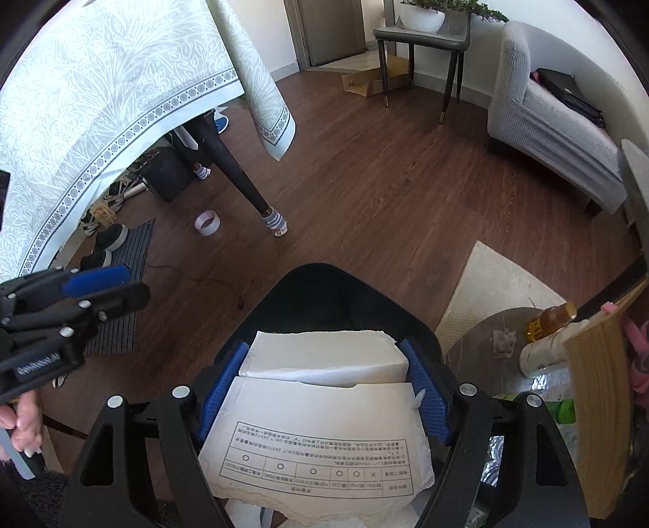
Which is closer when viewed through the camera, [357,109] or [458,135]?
[458,135]

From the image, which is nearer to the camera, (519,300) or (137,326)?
(519,300)

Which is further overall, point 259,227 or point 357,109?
point 357,109

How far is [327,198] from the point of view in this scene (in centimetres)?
74.8

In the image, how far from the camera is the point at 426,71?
3.391 feet

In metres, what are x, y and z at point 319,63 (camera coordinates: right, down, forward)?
(-0.039, -1.813, 1.576)

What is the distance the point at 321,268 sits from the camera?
12.15 inches

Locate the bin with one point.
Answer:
(345,301)

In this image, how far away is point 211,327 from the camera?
0.60 m

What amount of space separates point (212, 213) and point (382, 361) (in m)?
0.80

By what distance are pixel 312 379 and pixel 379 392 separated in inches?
1.10

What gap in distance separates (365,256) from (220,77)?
20.24 inches

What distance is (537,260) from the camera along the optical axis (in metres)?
0.54

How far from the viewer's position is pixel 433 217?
661 mm

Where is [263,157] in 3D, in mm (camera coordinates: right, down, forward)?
(-245, -473, 918)

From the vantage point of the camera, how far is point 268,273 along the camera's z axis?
64.8cm

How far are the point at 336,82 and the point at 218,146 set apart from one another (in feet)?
4.42

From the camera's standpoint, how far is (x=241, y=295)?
628 millimetres
